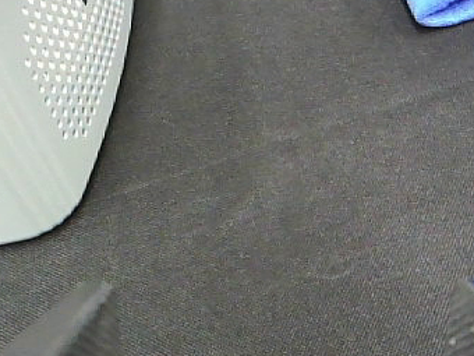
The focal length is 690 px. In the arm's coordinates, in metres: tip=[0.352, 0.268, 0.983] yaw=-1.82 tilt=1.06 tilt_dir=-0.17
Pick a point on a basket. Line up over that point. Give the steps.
Basket: pixel (17, 110)
Where the gripper would land: below the picture
Gap right in the picture ≈ -0.164 m
Gap up in the picture ≈ 0.210 m
Picture right, in the arm's axes = (cos(yaw), sin(yaw)) = (cos(-1.82), sin(-1.82)) = (-0.247, -0.969)
Picture up, in the arm's axes = (-sin(yaw), cos(yaw)) = (0.969, -0.247)
Move = gap right × picture right + gap up × picture up = -0.164 × (-0.247, -0.969) + 0.210 × (0.969, -0.247) = (0.244, 0.107) m
Target = tip + move = (0.352, 0.268) + (0.244, 0.107) = (0.596, 0.375) m
Distance to move = √(0.244² + 0.107²) = 0.266 m
Lined up already (within 0.02 m)? 0.266 ≥ 0.02, so no
